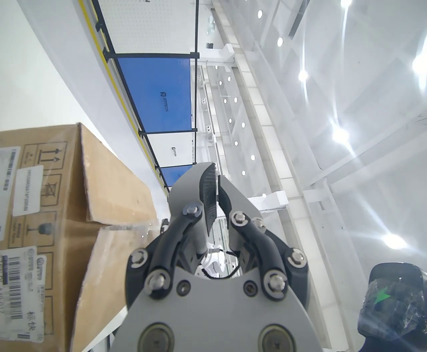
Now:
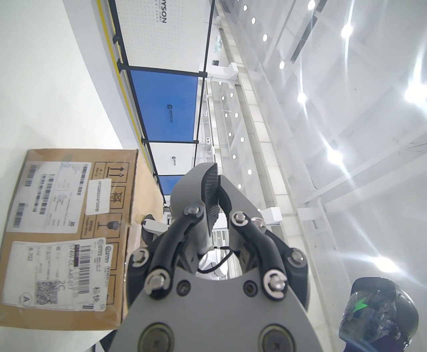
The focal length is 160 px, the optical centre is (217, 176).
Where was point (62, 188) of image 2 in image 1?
out of view
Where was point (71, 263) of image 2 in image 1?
[1, 279]
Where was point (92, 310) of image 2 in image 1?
[29, 340]
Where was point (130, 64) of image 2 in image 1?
[116, 51]
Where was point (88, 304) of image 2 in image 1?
[24, 332]
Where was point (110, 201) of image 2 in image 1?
[42, 195]
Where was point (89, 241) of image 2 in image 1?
[17, 251]
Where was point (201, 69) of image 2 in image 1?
[192, 50]
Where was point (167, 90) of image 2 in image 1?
[159, 76]
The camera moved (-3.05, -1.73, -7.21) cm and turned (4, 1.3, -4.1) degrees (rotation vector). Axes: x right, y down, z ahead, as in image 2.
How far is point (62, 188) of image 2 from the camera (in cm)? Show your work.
In image 1: out of view, so can't triangulate
Depth ≈ 20.5 cm
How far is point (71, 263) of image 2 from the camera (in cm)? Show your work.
In image 1: (1, 279)
Lens distortion: too large to triangulate
Depth ≈ 17.8 cm
